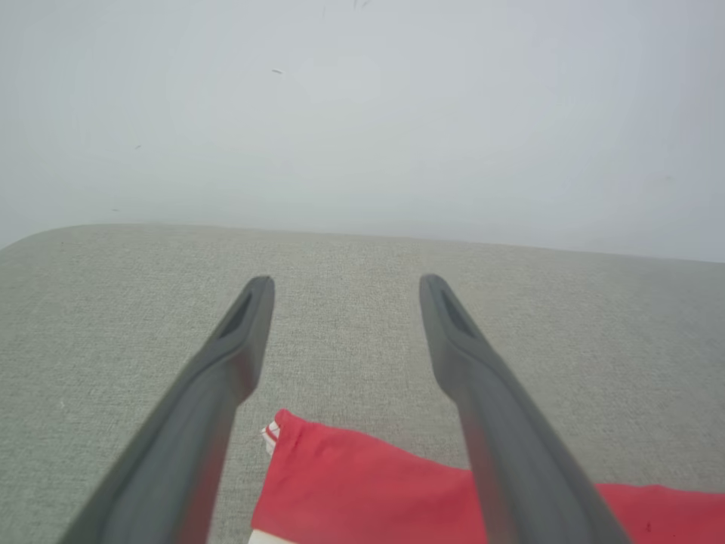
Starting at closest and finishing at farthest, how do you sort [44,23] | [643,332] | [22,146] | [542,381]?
[542,381] → [643,332] → [44,23] → [22,146]

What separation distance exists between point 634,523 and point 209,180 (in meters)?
0.62

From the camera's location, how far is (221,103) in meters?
0.52

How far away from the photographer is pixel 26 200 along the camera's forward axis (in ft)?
1.95

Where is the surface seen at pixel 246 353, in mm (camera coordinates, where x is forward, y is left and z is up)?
(79, 25, -17)

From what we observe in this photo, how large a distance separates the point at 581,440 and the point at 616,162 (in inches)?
20.55

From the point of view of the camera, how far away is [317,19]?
46.5cm

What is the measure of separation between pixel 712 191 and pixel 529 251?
0.44m

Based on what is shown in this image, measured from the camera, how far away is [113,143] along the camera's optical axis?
21.51 inches

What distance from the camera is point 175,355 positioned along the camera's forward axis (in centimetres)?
27.0

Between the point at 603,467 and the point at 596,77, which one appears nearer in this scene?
the point at 603,467

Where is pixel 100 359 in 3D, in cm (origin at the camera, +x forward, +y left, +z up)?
(26.2, 18.7, -6.2)

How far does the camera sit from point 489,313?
0.34m

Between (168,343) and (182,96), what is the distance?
39.8 centimetres

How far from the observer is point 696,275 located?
0.45 meters

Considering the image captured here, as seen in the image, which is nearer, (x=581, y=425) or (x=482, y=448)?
(x=482, y=448)

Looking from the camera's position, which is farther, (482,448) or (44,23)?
(44,23)

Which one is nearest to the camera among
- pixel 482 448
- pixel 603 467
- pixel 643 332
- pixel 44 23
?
pixel 482 448

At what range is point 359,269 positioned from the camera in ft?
1.28

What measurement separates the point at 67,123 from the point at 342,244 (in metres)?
0.46

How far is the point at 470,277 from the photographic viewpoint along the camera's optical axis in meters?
0.40

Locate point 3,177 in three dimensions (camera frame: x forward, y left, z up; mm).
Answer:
(570, 583, 153)

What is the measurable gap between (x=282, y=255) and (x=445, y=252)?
190 mm
